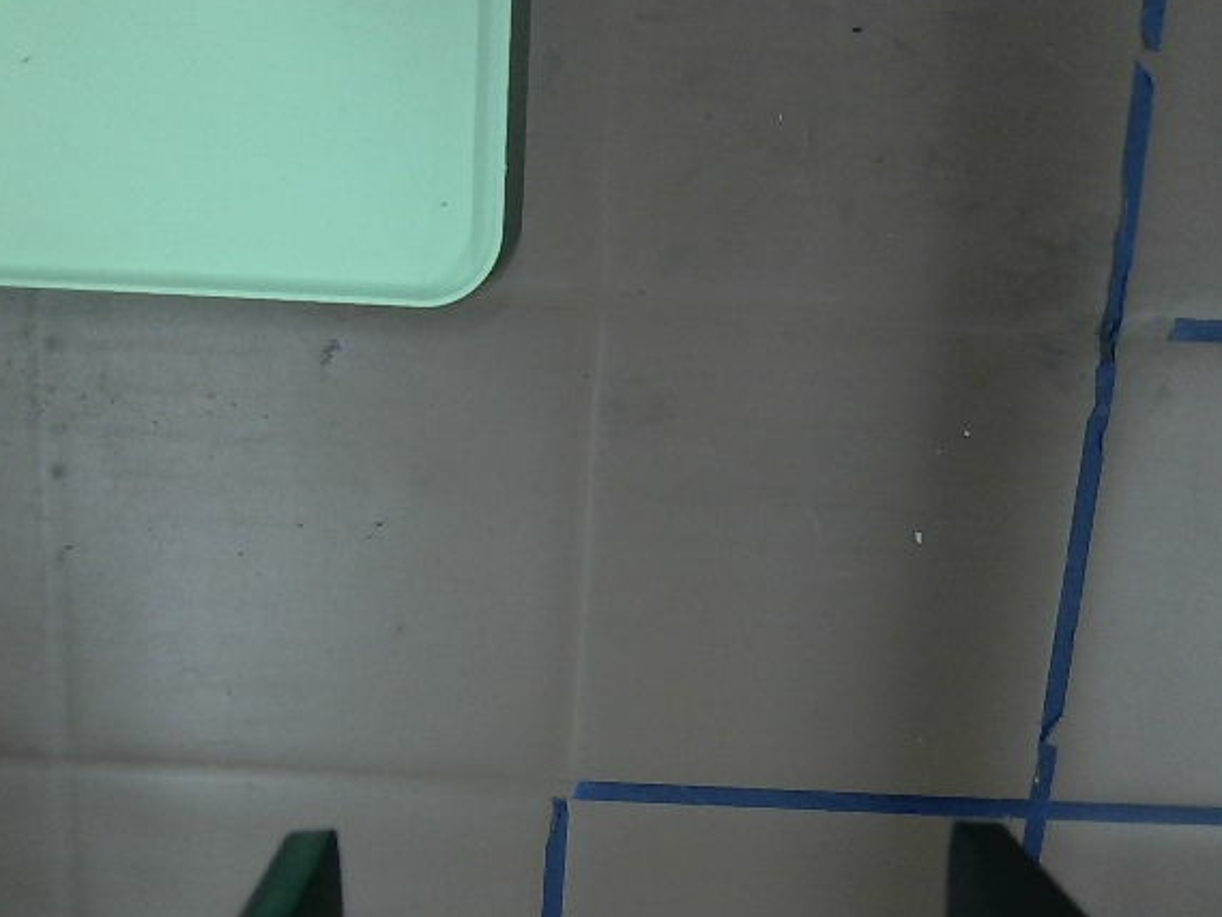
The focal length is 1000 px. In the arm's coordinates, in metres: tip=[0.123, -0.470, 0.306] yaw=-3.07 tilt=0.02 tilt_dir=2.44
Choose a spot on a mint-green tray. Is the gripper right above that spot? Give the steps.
Mint-green tray: at (291, 136)
Spot straight below the gripper: (587, 540)
Gap right in the image ≈ -0.124 m
Gap up in the image ≈ 0.181 m
Image right, in the arm's axes = (cos(yaw), sin(yaw)) = (cos(-3.07), sin(-3.07)) = (-0.997, -0.072)
Image up, in the arm's axes = (-sin(yaw), cos(yaw)) = (0.072, -0.997)
Move = gap right × image right + gap up × image up = -0.124 × (-0.997, -0.072) + 0.181 × (0.072, -0.997) = (0.137, -0.172) m
Target = tip + move = (0.123, -0.470) + (0.137, -0.172) = (0.260, -0.642) m
Distance to move = √(0.137² + (-0.172)²) = 0.220 m
Lined up (within 0.02 m)? 0.220 ≥ 0.02, so no
